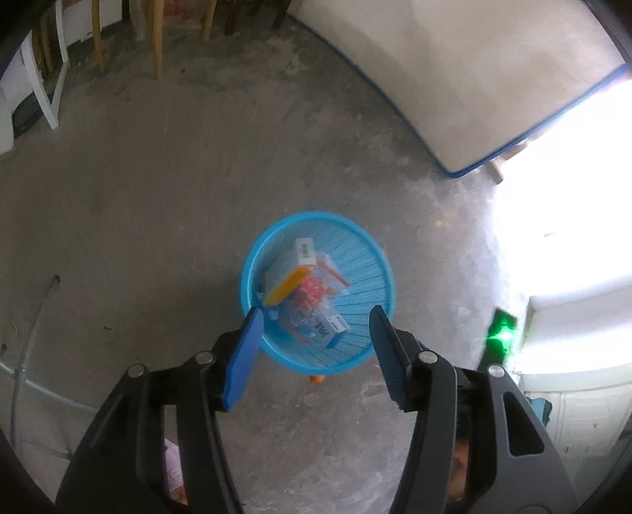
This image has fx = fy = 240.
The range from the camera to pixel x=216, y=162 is 56.9 centimetres.
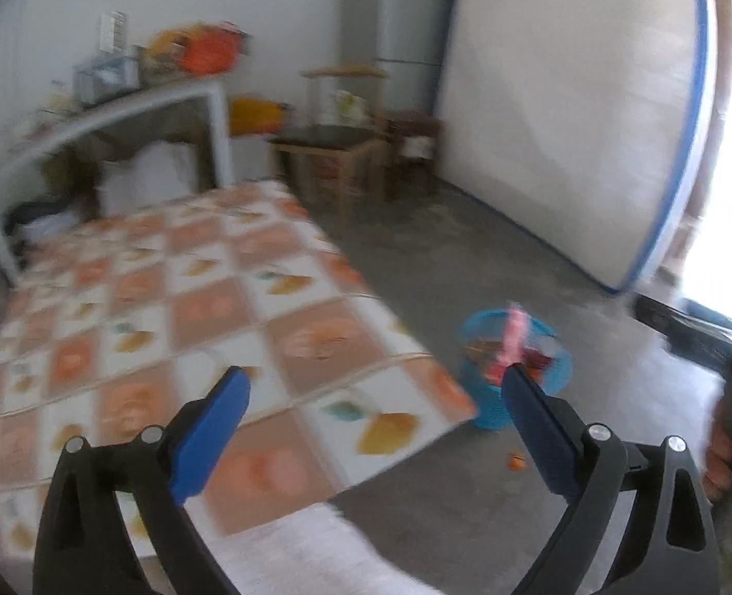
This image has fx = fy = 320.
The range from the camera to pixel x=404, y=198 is 169.2 centimetres.
